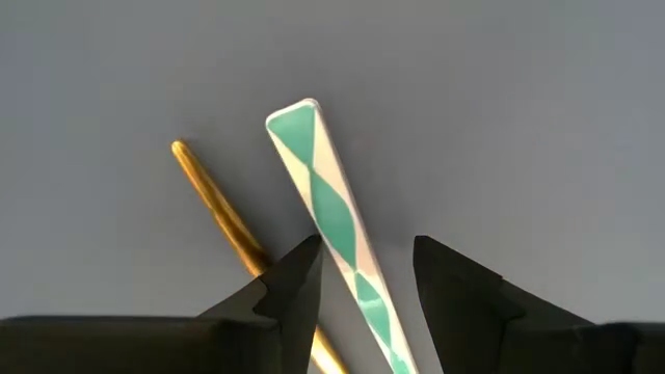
> Suppose the robot is aiming for the green-and-white patterned handle near [331, 192] but is positioned above the gold-handled utensil near [213, 199] by mistake. To fix this, should it move left or right? Return JSON.
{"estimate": "right"}
> If someone slid the gold-handled utensil near [213, 199] farther out on the gripper's same side, would it move left or right as seen by the camera? Return JSON.
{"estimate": "left"}
